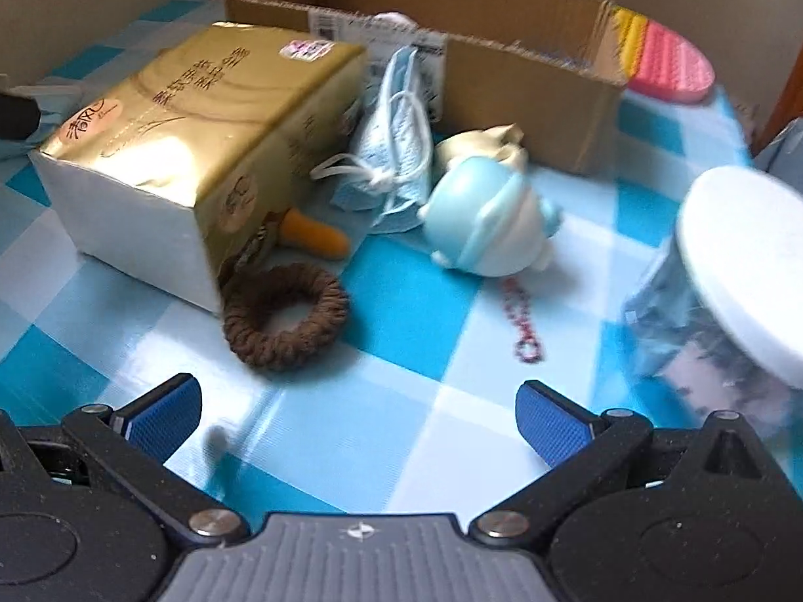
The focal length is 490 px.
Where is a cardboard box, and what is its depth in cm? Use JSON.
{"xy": [510, 68], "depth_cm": 21.4}
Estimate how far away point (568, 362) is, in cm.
17.3
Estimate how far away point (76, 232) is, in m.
0.188
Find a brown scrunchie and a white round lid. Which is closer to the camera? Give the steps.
Brown scrunchie: pixel (254, 299), depth ≈ 17.5 cm
White round lid: pixel (769, 263), depth ≈ 11.9 cm
Compare the depths: 11.9 < 17.5
Closer: white round lid
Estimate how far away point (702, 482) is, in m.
0.061
